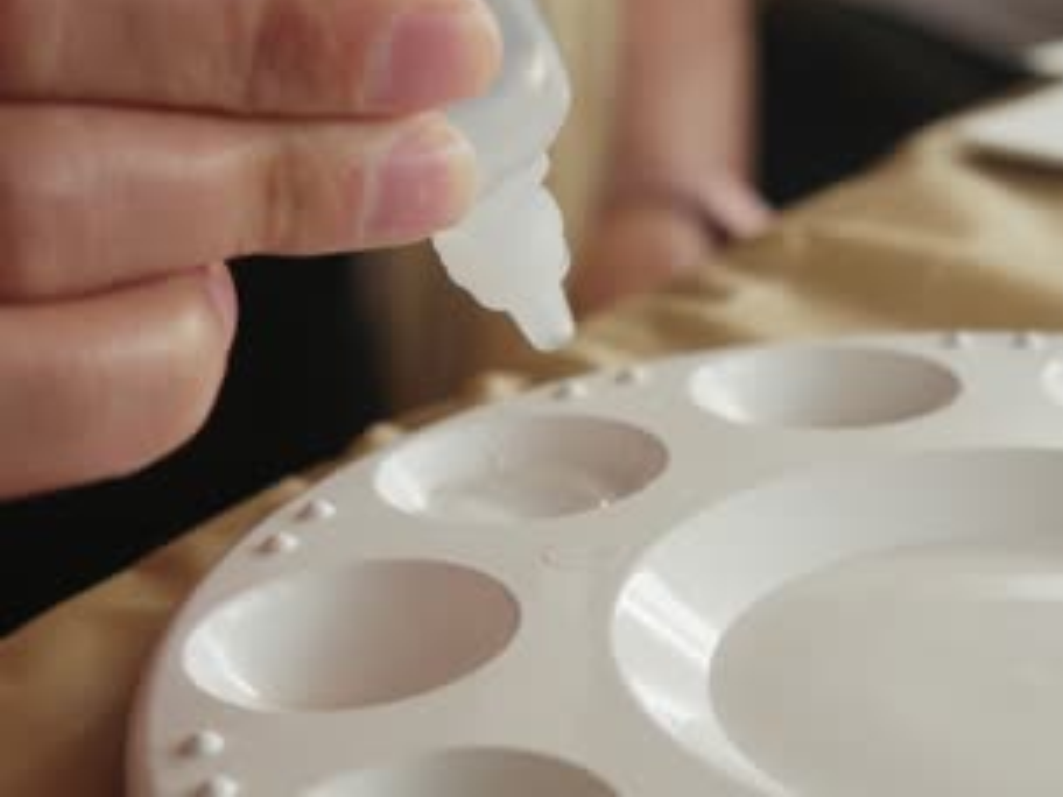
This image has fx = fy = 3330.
Please report the distance between the lens and the bottle nozzle seen at (515, 256).

34.3 cm

Looking at the picture, what's the actual width of the bottle nozzle seen at (515, 256)?

1.2 cm

